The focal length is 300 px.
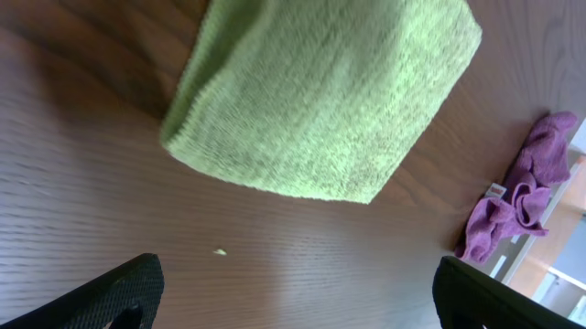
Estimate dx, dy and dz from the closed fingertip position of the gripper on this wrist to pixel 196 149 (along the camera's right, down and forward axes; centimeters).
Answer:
(-3.9, -4.0, 2.7)

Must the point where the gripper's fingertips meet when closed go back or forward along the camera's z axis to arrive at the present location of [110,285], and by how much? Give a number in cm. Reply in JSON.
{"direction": "back", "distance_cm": 2.4}

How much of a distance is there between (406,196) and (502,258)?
28.21 inches

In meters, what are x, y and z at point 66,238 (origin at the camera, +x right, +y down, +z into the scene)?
(-0.100, 0.032, 0.129)

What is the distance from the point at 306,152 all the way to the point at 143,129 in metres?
0.077

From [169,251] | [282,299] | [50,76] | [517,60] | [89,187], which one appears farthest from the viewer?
[517,60]

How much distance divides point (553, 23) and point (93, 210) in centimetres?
49.8

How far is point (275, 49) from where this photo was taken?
125 millimetres

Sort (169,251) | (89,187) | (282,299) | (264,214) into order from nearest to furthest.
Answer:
1. (89,187)
2. (169,251)
3. (264,214)
4. (282,299)

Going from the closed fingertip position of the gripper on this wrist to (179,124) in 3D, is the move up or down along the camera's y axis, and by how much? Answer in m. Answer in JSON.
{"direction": "up", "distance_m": 0.050}

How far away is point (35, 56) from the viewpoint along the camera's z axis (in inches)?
3.92

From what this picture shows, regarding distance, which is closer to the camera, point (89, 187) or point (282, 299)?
point (89, 187)

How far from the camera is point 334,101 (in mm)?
149

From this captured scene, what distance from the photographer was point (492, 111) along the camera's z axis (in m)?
0.350

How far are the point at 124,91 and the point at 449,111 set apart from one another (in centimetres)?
27.6

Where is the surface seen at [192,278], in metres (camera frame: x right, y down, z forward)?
(-0.062, 0.069, 0.180)

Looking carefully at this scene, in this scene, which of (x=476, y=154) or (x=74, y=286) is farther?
(x=476, y=154)

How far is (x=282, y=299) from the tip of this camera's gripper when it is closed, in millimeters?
169

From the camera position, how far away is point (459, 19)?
152 mm

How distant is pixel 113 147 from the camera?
125mm

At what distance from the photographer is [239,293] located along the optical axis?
21.1 centimetres

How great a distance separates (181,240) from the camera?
0.541ft

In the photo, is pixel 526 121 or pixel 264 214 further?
pixel 526 121

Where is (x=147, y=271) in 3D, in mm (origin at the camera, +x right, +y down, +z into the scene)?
(-44, 32, 88)

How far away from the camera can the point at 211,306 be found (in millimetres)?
200

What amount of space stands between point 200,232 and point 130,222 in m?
0.038

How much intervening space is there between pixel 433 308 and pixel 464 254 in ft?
0.517
